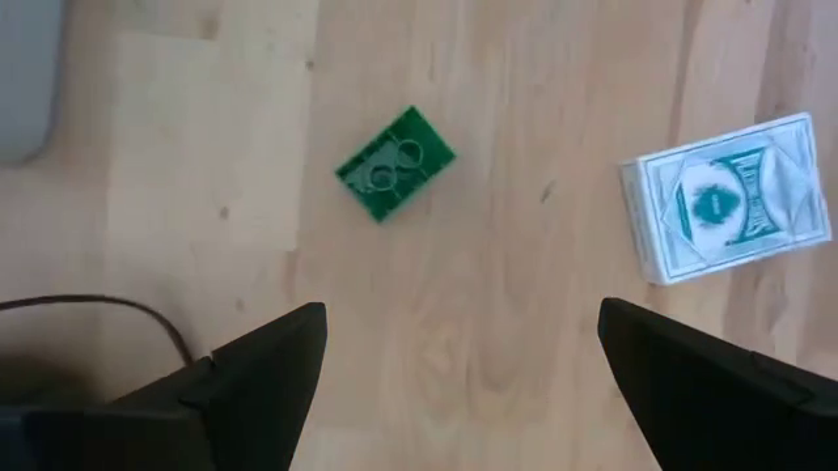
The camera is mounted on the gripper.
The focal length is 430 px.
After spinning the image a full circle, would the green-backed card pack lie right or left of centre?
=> right
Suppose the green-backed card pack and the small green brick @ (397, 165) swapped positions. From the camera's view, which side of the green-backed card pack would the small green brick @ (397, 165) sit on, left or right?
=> right
